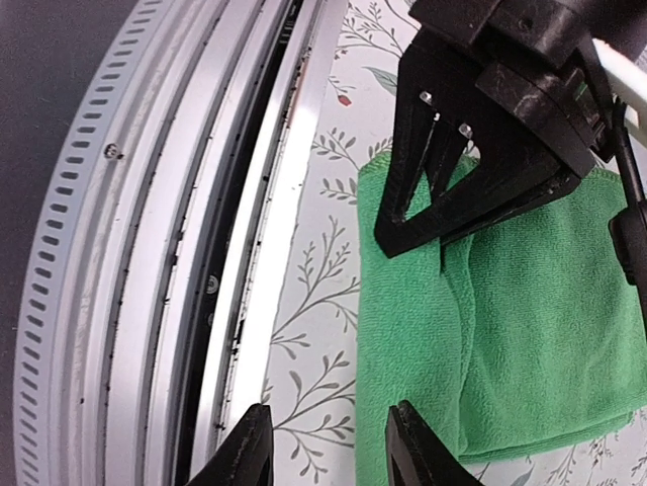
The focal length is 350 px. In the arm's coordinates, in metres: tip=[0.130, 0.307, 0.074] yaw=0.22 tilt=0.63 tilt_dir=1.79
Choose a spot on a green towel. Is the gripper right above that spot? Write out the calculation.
Green towel: pixel (516, 346)
Going straight down, the gripper lands at: (328, 373)
Gap right in the picture ≈ 0.096 m
Gap up in the picture ≈ 0.007 m
Picture right, in the arm's axes = (cos(yaw), sin(yaw)) = (cos(0.22), sin(0.22)) = (0.976, 0.218)
Picture up, in the arm's axes = (-sin(yaw), cos(yaw)) = (-0.218, 0.976)
Move = gap right · picture right + gap up · picture up = 0.096 · (0.976, 0.218) + 0.007 · (-0.218, 0.976) = (0.092, 0.028) m
New position = tip + move = (0.130, 0.307) + (0.092, 0.028) = (0.222, 0.335) m
Length of the move = √(0.092² + 0.028²) = 0.096 m
Lined up (within 0.02 m)? 0.096 ≥ 0.02, so no
